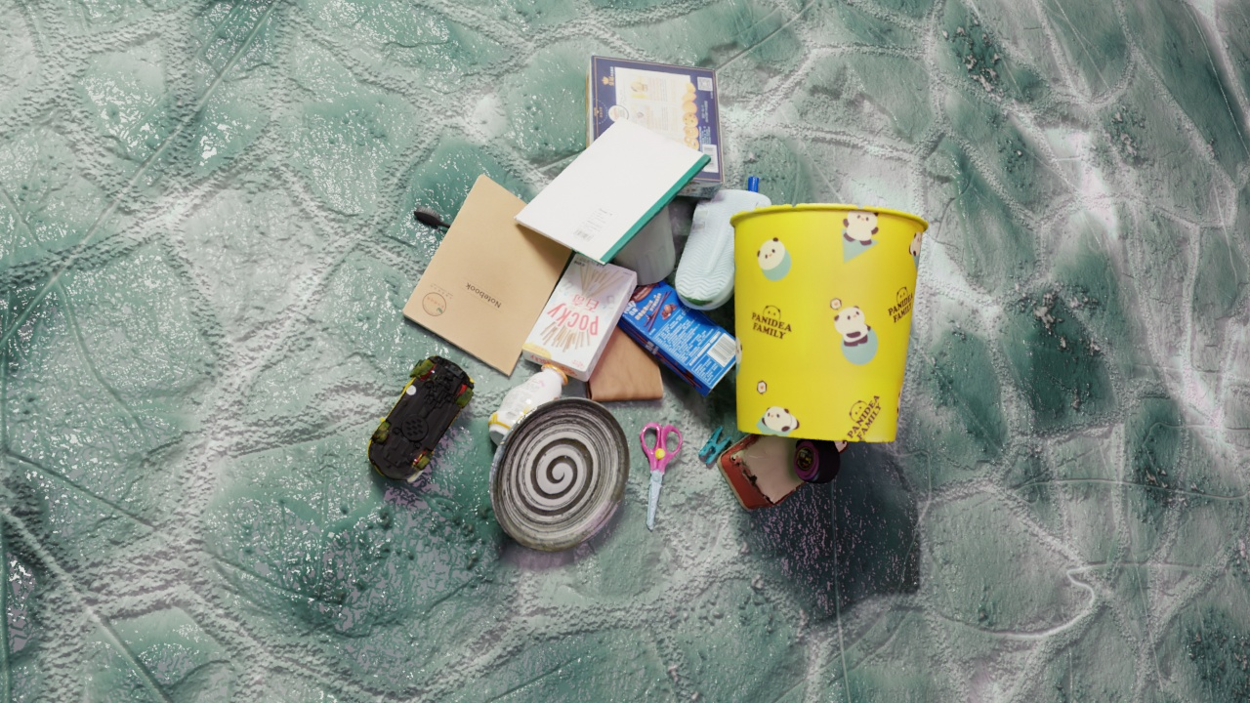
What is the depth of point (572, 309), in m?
1.085
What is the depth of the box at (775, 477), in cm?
117.0
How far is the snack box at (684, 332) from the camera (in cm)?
113.8
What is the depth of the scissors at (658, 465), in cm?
111.1
